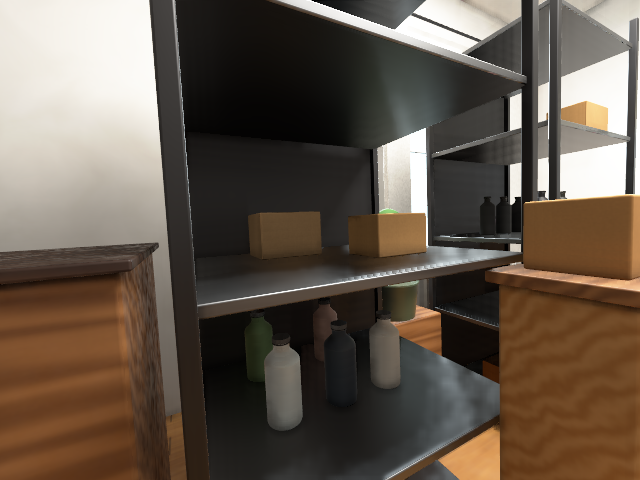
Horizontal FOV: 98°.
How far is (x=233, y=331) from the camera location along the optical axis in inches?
40.61

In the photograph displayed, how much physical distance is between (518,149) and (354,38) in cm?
131.1

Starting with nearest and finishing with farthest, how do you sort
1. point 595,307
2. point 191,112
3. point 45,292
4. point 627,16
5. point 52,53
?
point 45,292, point 595,307, point 191,112, point 52,53, point 627,16

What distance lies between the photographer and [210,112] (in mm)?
784

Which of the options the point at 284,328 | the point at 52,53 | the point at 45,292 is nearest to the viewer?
the point at 45,292

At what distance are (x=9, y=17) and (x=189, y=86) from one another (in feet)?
4.285

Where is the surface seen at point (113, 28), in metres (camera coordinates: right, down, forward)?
(-1.001, -1.025, 1.342)

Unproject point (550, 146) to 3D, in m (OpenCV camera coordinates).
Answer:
(0.848, -0.344, 1.019)

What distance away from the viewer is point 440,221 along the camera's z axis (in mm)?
1593

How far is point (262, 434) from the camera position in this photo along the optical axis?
668 millimetres

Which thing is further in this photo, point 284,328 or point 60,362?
point 284,328

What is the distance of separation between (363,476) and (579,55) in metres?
1.970

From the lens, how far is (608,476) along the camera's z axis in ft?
1.689

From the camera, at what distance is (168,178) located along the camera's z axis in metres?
0.340

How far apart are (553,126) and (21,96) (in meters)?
2.169

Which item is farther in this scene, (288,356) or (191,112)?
(191,112)

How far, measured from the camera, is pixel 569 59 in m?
1.378

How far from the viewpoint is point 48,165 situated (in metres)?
1.254

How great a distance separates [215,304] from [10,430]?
34.1 centimetres

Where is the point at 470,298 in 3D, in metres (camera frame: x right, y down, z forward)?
(0.921, 0.358, 1.695)

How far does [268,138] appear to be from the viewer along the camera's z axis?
1042mm

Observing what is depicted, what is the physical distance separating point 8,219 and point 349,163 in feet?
4.937

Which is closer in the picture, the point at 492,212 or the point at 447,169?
the point at 492,212
